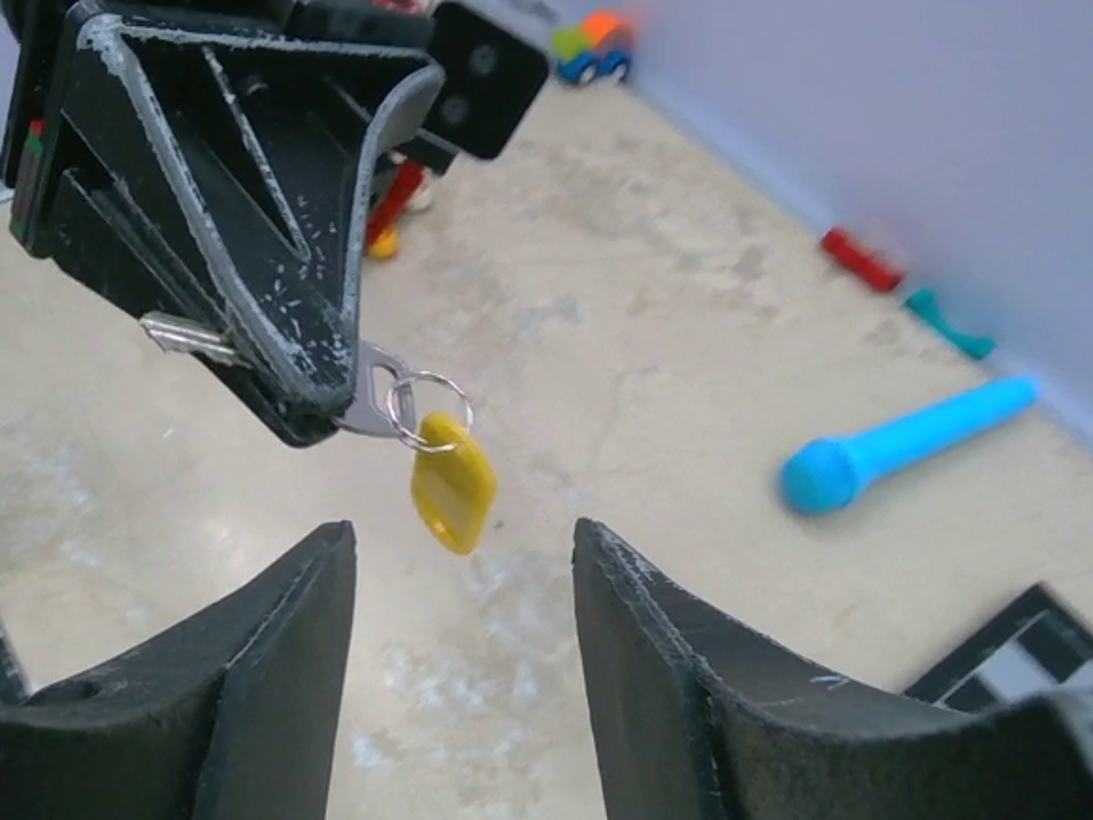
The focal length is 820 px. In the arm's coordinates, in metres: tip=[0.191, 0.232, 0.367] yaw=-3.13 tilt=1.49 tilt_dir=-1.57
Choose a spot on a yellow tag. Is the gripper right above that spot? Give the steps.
Yellow tag: at (453, 487)
Where the gripper would land: below the picture
Offset right in the picture ~ -0.001 m
Offset up in the picture ~ 0.024 m
Picture right, in the arm's axes = (cos(yaw), sin(yaw)) = (cos(-3.13), sin(-3.13)) = (-1.000, -0.012)
Picture up, in the arm's axes = (-sin(yaw), cos(yaw)) = (0.012, -1.000)
Move = offset right * picture right + offset up * picture up = -0.001 * (-1.000, -0.012) + 0.024 * (0.012, -1.000) = (0.001, -0.024) m
New position = tip + move = (0.191, 0.232) + (0.001, -0.024) = (0.192, 0.208) m
Distance to move = sqrt(0.001**2 + (-0.024)**2) = 0.024 m
Lined up (within 0.02 m)? 0.024 >= 0.02, so no
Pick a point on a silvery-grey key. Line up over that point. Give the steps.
Silvery-grey key: at (370, 396)
Where the gripper would land: below the picture
Offset right in the picture ~ -0.018 m
Offset up in the picture ~ 0.034 m
Picture right, in the arm's axes = (cos(yaw), sin(yaw)) = (cos(-3.13), sin(-3.13)) = (-1.000, -0.012)
Picture up, in the arm's axes = (-sin(yaw), cos(yaw)) = (0.012, -1.000)
Move = offset right * picture right + offset up * picture up = -0.018 * (-1.000, -0.012) + 0.034 * (0.012, -1.000) = (0.018, -0.034) m
New position = tip + move = (0.191, 0.232) + (0.018, -0.034) = (0.209, 0.198) m
Distance to move = sqrt(0.018**2 + (-0.034)**2) = 0.038 m
Lined up before moving (within 0.02 m)? 0.038 >= 0.02, so no
